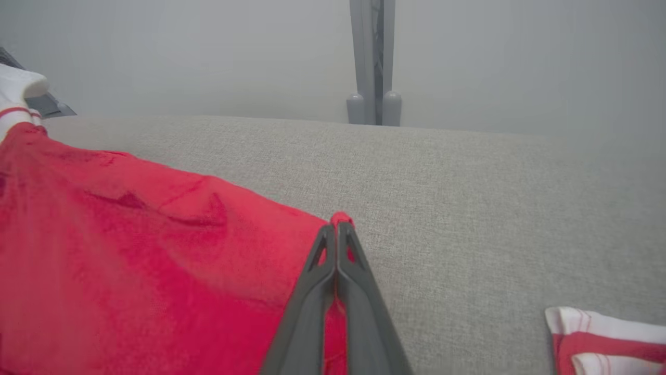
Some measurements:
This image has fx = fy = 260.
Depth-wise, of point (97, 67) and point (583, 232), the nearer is point (583, 232).
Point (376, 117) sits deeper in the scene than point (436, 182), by 0.357 m.
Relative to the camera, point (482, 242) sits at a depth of 0.182 m.
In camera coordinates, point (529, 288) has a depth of 0.160 m.
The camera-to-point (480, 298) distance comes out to 0.159 m.
